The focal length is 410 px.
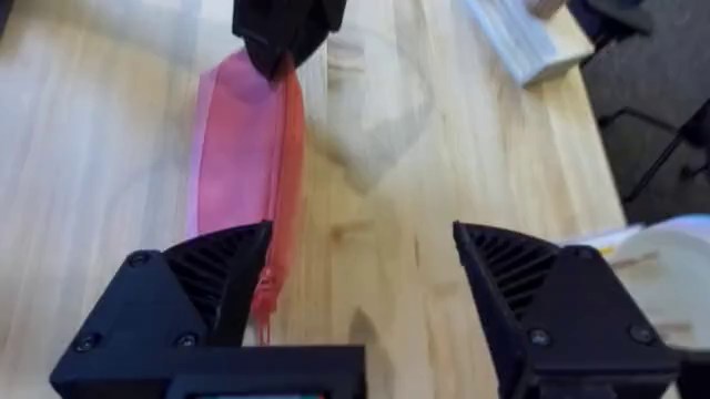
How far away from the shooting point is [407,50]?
512mm

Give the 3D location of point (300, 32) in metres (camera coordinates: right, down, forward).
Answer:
(-0.047, -0.126, 0.317)

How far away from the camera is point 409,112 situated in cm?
47.6

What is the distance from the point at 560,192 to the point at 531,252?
16.52 inches

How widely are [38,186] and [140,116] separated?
96 mm

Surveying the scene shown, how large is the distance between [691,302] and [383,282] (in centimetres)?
27.7

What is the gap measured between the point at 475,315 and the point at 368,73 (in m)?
0.29

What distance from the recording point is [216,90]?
349mm

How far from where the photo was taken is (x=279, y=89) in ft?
1.04

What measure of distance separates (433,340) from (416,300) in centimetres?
3.9

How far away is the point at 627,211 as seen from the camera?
6.146 ft

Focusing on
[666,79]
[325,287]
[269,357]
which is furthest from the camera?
[666,79]

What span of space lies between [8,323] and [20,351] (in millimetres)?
22

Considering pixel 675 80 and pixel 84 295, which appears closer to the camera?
pixel 84 295

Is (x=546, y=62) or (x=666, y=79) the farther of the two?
(x=666, y=79)

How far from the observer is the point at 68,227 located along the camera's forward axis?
313 millimetres

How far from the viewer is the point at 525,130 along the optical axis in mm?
535

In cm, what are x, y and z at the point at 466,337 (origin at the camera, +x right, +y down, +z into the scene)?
(10.5, 14.2, 39.8)

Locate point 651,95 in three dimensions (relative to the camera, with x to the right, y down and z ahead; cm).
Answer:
(172.1, -57.6, 238.8)

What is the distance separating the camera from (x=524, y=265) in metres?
0.14

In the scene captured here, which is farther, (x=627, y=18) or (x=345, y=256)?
(x=627, y=18)

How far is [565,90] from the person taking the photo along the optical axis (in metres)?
0.60

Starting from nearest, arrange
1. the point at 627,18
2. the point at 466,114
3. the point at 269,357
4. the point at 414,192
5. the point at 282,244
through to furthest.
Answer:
the point at 269,357 → the point at 282,244 → the point at 414,192 → the point at 466,114 → the point at 627,18
